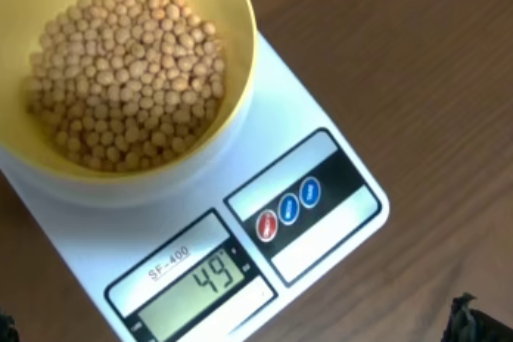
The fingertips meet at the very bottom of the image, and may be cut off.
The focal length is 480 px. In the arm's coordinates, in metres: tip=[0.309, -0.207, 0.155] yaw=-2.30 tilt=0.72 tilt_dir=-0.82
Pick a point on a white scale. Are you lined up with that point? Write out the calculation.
White scale: pixel (192, 263)
Spot straight below the gripper: (207, 312)
Error right in the image ≈ -0.009 m
Error up in the image ≈ 0.023 m
Image right, in the arm's axes = (cos(yaw), sin(yaw)) = (cos(-2.30), sin(-2.30)) = (-0.666, -0.746)
Image up, in the arm's axes = (-sin(yaw), cos(yaw)) = (0.746, -0.666)
Move = error right * image right + error up * image up = -0.009 * (-0.666, -0.746) + 0.023 * (0.746, -0.666) = (0.023, -0.009) m
Target = tip + move = (0.309, -0.207) + (0.023, -0.009) = (0.332, -0.216) m
Distance to move = sqrt(0.023^2 + (-0.009)^2) = 0.025 m
Lined up (within 0.02 m)? 0.025 >= 0.02, so no
